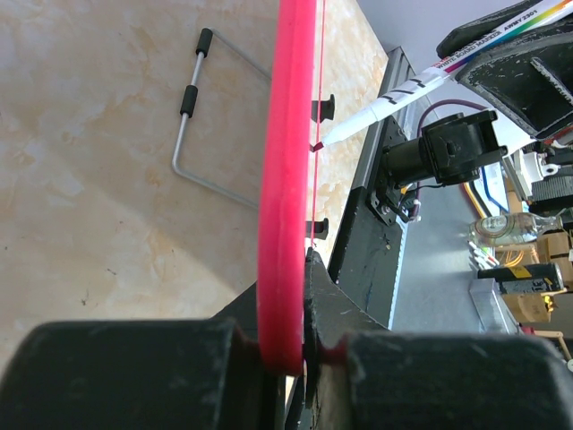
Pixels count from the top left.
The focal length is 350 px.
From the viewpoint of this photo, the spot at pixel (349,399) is 3.0 cm away.
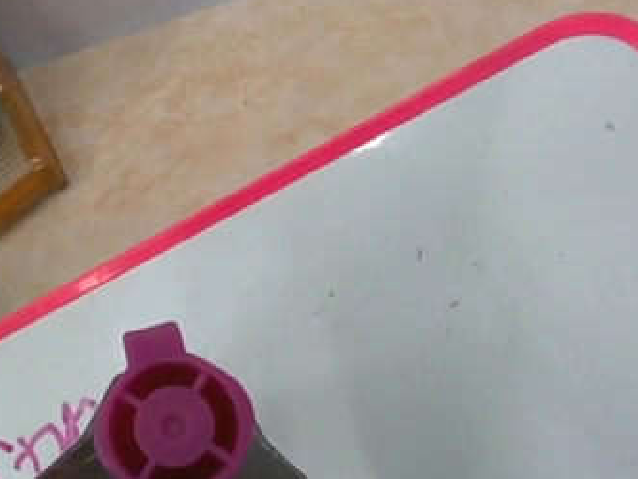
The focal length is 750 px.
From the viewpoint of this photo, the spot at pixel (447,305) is 21.9 cm away.
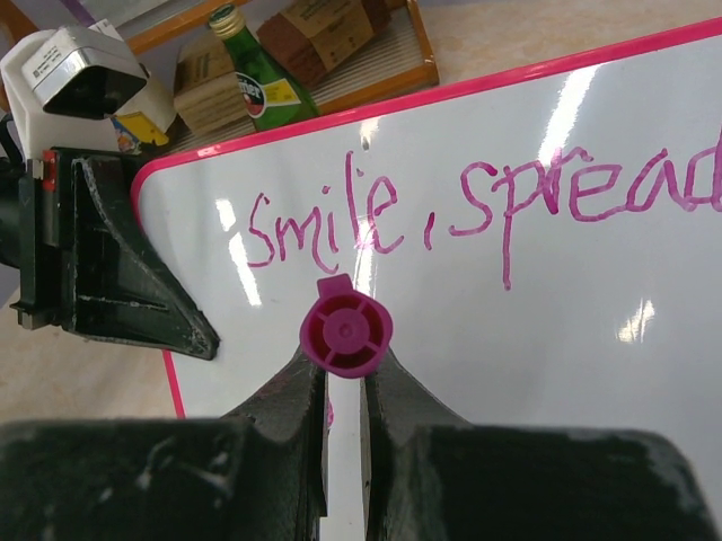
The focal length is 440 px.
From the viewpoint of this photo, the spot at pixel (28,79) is 21.7 cm away.
